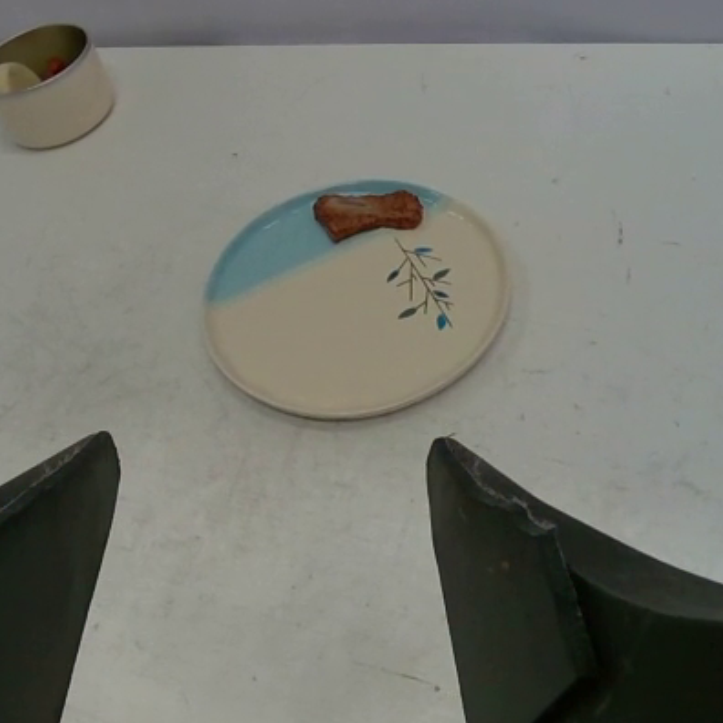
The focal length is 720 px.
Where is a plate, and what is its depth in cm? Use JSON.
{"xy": [355, 347], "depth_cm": 45.9}
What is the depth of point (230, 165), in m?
0.61
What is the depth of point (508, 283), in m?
0.46
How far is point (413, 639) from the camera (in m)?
0.35
